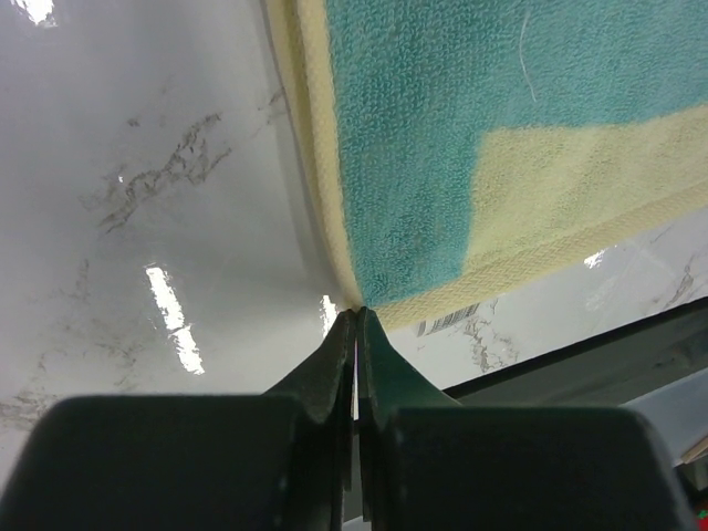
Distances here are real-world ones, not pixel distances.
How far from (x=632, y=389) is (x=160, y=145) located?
396mm

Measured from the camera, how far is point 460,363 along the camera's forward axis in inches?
8.82

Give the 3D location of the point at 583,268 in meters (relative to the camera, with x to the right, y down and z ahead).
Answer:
(0.107, 0.000, 0.207)

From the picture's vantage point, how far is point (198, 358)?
5.88 inches

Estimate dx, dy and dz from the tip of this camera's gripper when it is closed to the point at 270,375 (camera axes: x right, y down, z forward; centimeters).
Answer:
(-3.4, 2.4, 2.1)

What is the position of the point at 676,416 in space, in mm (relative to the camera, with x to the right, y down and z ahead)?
(363, 172, 492)

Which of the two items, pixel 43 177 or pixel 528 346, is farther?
pixel 528 346

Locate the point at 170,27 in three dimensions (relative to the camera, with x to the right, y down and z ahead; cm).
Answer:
(-3.8, -4.8, 8.5)

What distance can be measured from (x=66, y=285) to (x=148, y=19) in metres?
0.071

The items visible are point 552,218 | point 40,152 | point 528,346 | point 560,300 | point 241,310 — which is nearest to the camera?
point 40,152

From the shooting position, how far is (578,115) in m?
0.135

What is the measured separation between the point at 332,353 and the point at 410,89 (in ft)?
0.224

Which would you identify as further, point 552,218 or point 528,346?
point 528,346

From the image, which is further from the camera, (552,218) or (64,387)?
(552,218)

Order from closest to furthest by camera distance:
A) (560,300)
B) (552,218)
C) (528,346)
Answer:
(552,218) < (560,300) < (528,346)

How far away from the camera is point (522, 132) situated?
131 millimetres

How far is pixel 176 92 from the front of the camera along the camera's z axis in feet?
0.305

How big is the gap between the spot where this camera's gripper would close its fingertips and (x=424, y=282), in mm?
29

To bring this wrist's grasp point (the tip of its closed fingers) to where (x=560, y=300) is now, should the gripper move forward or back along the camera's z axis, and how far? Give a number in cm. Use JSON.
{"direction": "forward", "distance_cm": 7.0}

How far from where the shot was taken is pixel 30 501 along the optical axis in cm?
2.9

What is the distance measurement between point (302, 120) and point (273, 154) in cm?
1.2

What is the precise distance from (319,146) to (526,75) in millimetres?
61

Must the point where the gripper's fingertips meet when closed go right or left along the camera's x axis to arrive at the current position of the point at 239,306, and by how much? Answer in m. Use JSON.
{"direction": "left", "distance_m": 0.037}

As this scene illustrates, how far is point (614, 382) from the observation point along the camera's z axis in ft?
1.071

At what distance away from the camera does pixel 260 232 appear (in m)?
0.125

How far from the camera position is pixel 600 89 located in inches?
5.16

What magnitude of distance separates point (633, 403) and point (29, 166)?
452 millimetres
